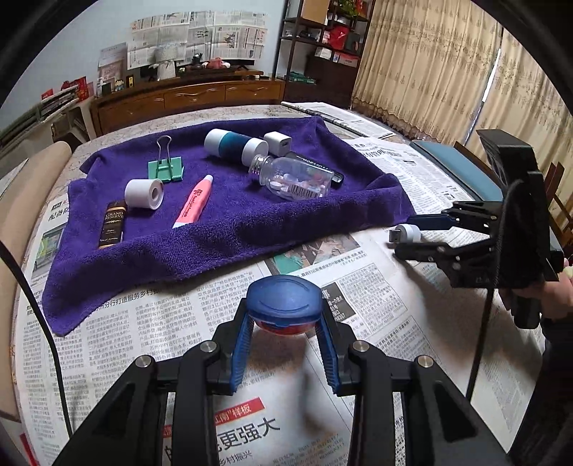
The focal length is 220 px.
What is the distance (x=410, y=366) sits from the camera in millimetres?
69

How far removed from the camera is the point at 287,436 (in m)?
0.092

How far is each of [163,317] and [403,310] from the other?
0.181m

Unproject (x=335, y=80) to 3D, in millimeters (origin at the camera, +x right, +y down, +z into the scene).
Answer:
(623, -2010, 2012)

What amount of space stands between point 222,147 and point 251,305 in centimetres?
20.5

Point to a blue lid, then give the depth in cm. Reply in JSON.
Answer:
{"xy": [284, 305], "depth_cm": 9.5}

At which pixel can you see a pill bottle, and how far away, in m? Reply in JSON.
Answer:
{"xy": [292, 177], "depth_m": 0.202}

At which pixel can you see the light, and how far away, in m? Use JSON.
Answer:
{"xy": [406, 233], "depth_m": 0.188}

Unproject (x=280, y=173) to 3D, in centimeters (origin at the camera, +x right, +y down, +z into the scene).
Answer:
(-0.3, -7.3, 20.3)

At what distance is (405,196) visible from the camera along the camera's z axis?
233mm

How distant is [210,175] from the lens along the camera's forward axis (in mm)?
213

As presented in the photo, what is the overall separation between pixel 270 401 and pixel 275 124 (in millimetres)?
338

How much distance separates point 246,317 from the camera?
0.100m

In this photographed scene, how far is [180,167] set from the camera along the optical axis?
0.213 metres

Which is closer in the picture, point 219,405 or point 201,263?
point 219,405

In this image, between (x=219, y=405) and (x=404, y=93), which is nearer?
(x=219, y=405)

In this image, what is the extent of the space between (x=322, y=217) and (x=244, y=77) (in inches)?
84.75

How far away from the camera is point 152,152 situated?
23.9 cm

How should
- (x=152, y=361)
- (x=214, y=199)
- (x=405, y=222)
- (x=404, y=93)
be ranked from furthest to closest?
(x=404, y=93) > (x=405, y=222) > (x=214, y=199) > (x=152, y=361)

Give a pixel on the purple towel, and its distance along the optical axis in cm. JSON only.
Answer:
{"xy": [229, 222], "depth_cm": 14.1}

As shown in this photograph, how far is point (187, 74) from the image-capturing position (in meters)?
1.278

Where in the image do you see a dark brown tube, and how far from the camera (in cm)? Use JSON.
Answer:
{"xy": [111, 223], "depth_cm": 15.0}
